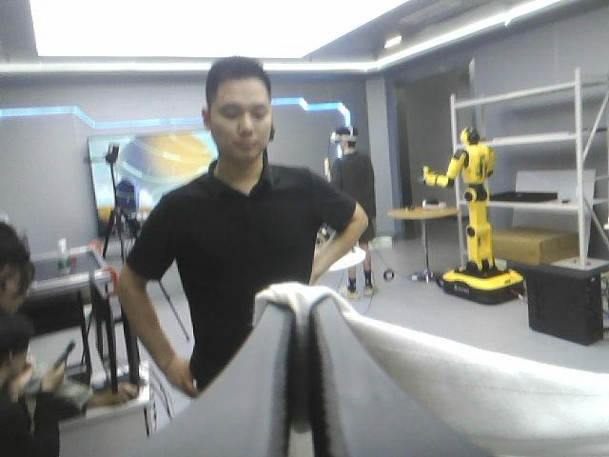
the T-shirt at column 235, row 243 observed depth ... 45.4 inches
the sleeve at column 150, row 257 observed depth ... 46.3 inches
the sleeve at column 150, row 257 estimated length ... 7.5 inches
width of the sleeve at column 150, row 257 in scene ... 3.8 inches
